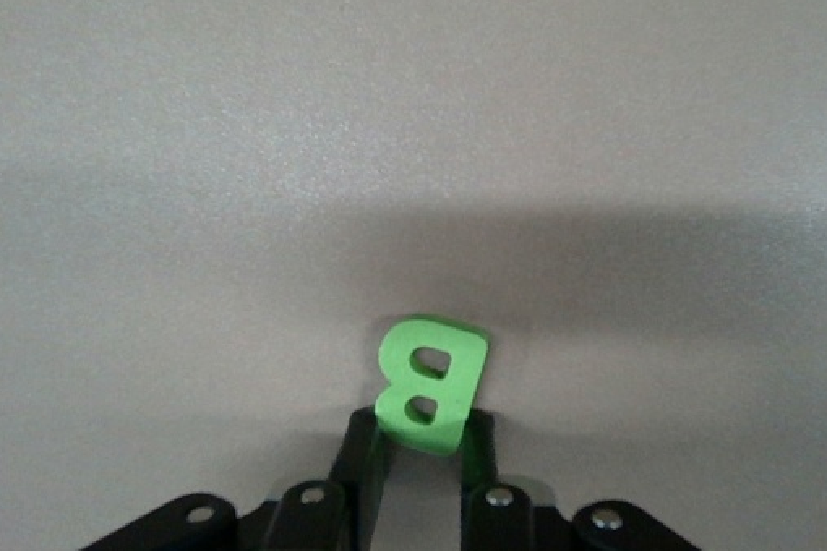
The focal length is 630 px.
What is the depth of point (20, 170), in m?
0.159
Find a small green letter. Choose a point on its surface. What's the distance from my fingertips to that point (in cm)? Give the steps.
Where the fingertips would meet: at (421, 468), depth: about 16.4 cm
Small green letter: at (417, 381), depth: about 15.0 cm
Forward = object depth - fingertip depth = 15.0 - 16.4 = -1.4 cm
Right of the fingertips: about 0.0 cm
Down from the fingertips: about -2.6 cm
Total distance = sqrt(forward^2 + right^2 + down^2) = sqrt((-1.4)^2 + 0.0^2 + (-2.6)^2) = 3.0 cm
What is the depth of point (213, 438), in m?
0.161
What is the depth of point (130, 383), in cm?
16.0
